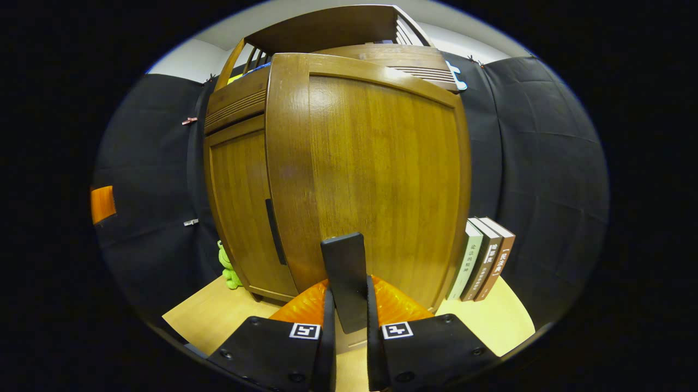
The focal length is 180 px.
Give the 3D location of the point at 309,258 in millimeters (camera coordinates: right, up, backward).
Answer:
(-32, -52, -129)

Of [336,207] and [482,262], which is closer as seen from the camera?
[336,207]

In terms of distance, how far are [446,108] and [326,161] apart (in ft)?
0.659

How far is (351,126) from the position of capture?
0.450 ft

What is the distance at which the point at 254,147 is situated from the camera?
0.929ft

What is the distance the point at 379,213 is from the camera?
0.544ft

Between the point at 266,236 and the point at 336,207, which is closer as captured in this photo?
the point at 336,207

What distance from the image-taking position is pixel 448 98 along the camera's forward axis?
7.28 inches

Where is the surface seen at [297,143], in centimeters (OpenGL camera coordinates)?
(-3.7, 4.6, -11.4)

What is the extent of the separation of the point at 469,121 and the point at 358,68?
0.963 metres

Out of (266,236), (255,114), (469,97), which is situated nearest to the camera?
(255,114)

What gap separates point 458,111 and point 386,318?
0.301 meters

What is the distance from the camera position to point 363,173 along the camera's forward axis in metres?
0.150

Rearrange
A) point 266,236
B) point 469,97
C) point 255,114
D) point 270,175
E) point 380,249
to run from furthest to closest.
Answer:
point 469,97, point 266,236, point 255,114, point 380,249, point 270,175

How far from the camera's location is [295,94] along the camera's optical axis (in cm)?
10.3

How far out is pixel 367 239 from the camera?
0.163 metres

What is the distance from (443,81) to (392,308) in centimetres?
35.7

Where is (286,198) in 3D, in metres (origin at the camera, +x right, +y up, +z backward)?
(-0.045, 0.001, -0.117)

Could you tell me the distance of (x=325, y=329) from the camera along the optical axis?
0.066m

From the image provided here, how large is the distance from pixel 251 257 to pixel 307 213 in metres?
0.353

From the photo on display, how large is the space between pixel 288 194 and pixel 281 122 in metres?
0.059

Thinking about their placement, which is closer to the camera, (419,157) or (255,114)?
(419,157)

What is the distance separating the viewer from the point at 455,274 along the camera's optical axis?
41.7cm
